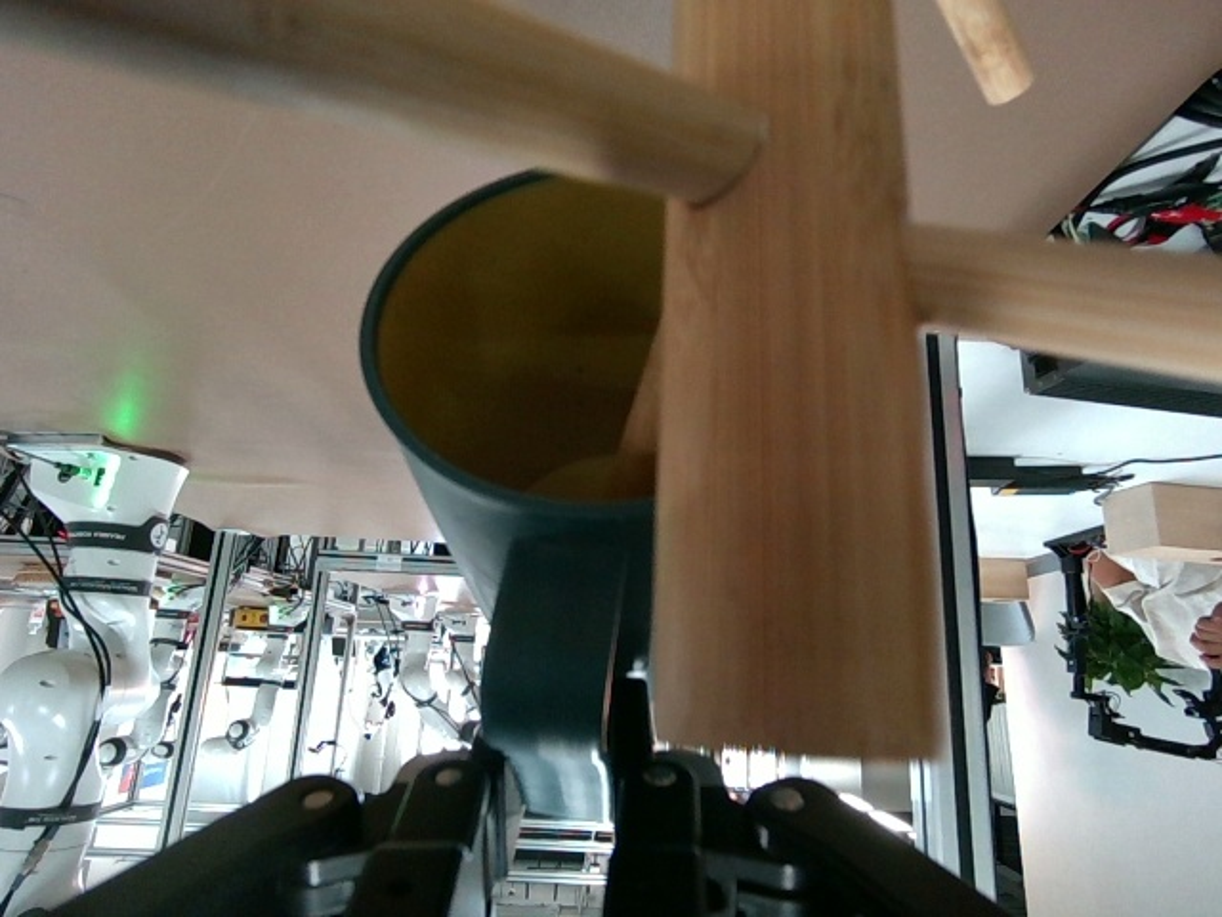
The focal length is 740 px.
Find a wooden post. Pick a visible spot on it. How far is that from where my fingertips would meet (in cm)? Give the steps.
Where the fingertips would meet: pixel (570, 746), depth ≈ 16.4 cm
Wooden post: pixel (795, 554), depth ≈ 8.6 cm
Forward = object depth - fingertip depth = 8.6 - 16.4 = -7.8 cm
Right of the fingertips ≈ 3.1 cm
Down from the fingertips ≈ -5.2 cm
Straight-line distance = √(forward² + right² + down²) = √((-7.8)² + 3.1² + (-5.2)²) = 9.9 cm
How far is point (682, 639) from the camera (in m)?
0.09
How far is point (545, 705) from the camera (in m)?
0.10
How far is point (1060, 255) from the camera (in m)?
0.09
